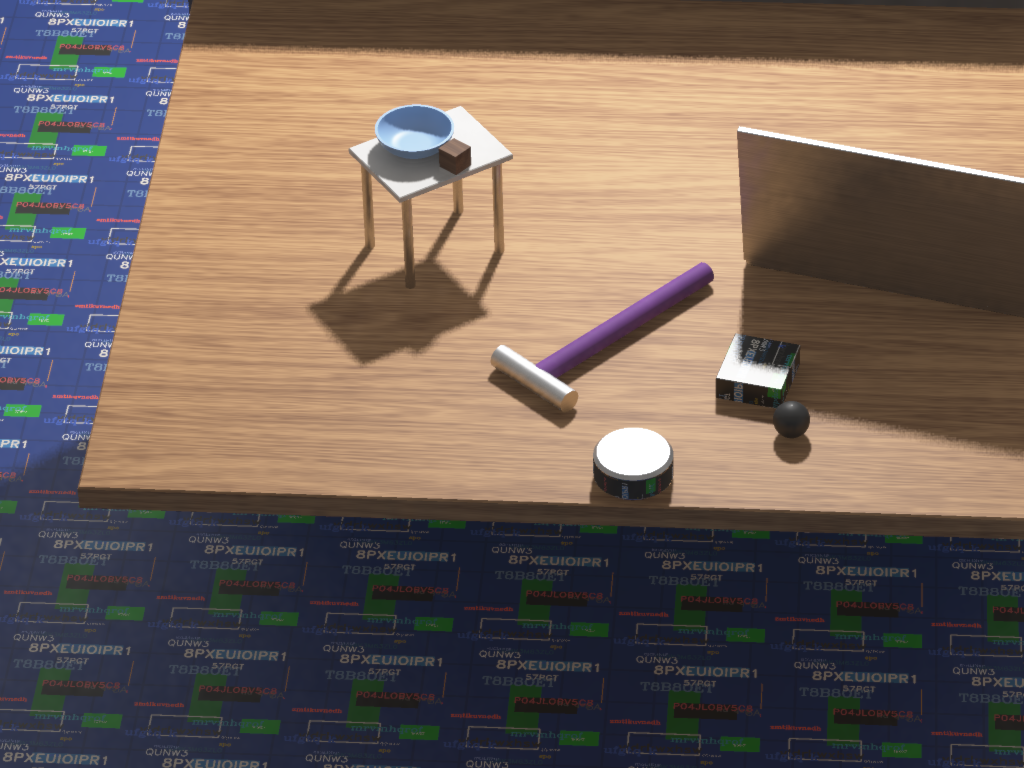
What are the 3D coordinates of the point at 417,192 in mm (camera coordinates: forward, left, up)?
(4753, 104, 211)

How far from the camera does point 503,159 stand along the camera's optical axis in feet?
15.738

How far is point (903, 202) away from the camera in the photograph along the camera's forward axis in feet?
15.409

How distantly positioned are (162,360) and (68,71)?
5.221 ft

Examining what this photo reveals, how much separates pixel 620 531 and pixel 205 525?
20.71 inches

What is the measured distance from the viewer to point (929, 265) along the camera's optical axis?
475.8 centimetres

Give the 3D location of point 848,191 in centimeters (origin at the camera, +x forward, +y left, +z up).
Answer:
(471.2, -36.7, 21.0)

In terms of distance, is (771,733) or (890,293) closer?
(890,293)

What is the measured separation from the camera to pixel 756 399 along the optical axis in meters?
4.660

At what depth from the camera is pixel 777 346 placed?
469.8cm

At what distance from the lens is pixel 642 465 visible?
4538mm

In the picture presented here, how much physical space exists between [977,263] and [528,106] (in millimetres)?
646

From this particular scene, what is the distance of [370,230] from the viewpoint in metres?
4.880

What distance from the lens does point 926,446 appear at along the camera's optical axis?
15.112ft

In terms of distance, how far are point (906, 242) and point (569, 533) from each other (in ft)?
2.842

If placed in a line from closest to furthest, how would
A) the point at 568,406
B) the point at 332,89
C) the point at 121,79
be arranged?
the point at 568,406, the point at 332,89, the point at 121,79

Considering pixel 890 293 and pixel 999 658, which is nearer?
pixel 890 293
